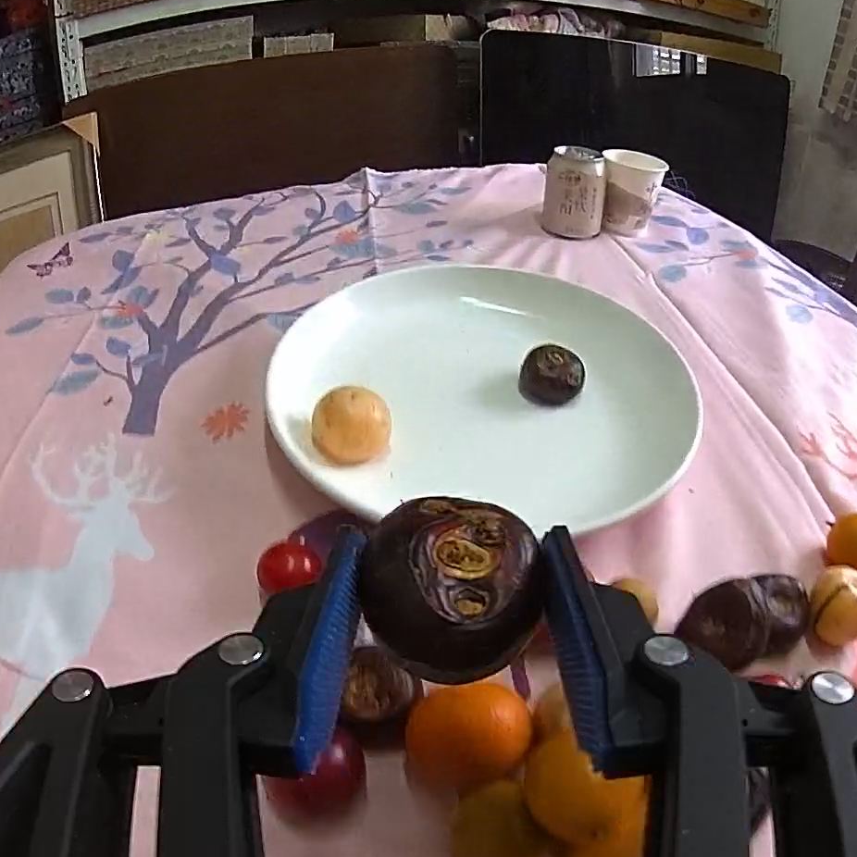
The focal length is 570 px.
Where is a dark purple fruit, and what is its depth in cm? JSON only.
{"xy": [451, 597], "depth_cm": 10.1}
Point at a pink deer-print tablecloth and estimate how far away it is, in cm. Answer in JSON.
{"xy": [25, 534], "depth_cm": 24.9}
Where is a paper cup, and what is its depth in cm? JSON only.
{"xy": [634, 191], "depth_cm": 55.5}
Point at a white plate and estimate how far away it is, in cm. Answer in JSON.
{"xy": [627, 461], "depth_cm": 31.2}
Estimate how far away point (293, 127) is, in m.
1.117
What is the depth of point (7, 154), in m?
0.869
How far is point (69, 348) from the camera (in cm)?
39.5
